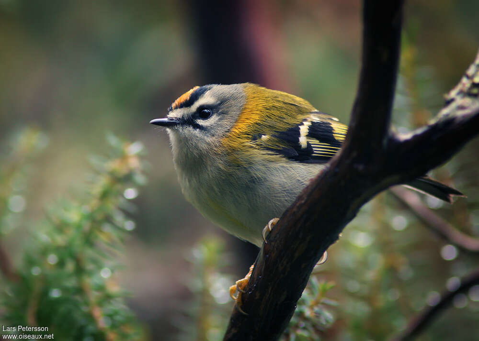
In camera coordinates, the small bird seen at (x=253, y=152) has a depth of 17 centimetres.
The camera is separated from point (x=131, y=158) by 17 centimetres.
The distance from the camera to point (x=69, y=279) is 17 centimetres.
Measured from the camera, point (x=319, y=133) is 18 centimetres away.
The small bird seen at (x=253, y=152) and point (x=131, y=158) are 3 centimetres apart.
